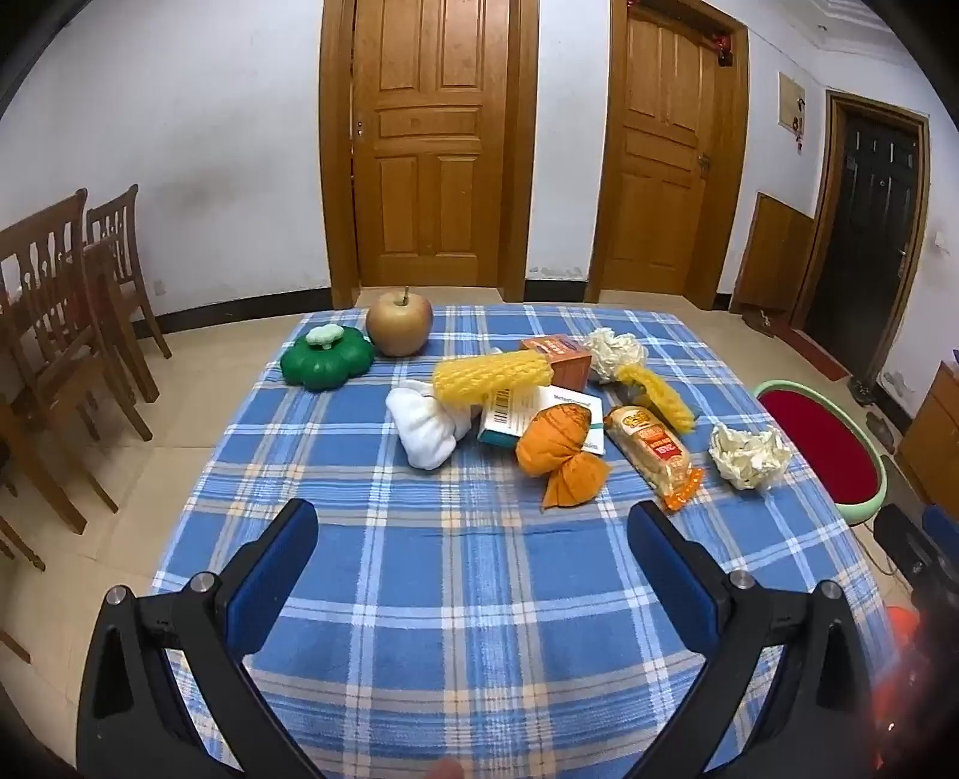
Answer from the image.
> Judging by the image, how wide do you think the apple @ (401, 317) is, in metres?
About 0.069m.
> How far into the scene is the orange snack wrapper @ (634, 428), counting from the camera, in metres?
That's 0.261m.
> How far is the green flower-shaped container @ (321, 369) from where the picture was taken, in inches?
It's 12.3in away.
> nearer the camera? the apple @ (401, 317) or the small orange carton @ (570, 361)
Going with the small orange carton.
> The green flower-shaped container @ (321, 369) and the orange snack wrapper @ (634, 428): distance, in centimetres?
About 26.9cm, straight-line.
